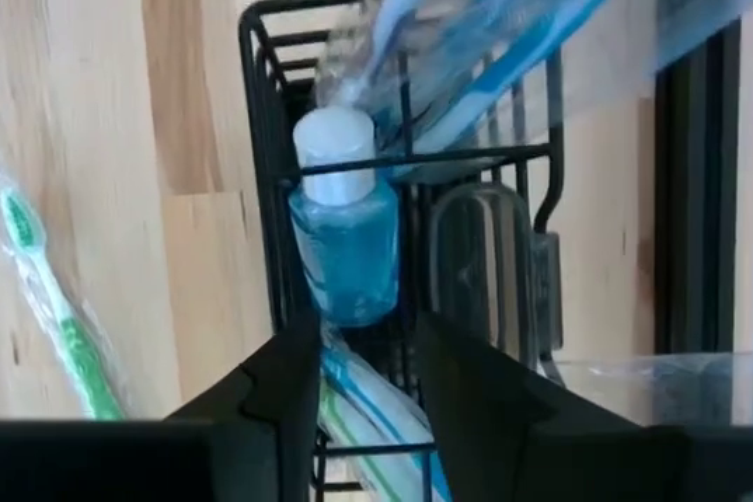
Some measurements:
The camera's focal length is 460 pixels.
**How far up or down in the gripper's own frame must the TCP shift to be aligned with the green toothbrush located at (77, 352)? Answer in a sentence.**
The TCP, moving up or down in the tool frame to center on the green toothbrush located at (77, 352), needs to go 6.7 cm down.

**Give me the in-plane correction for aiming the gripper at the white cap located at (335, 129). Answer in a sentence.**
For a straight-on approach to the white cap located at (335, 129), shift the end effector 0.8 cm to the left and 4.3 cm up.

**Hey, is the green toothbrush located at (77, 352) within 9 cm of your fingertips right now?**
No

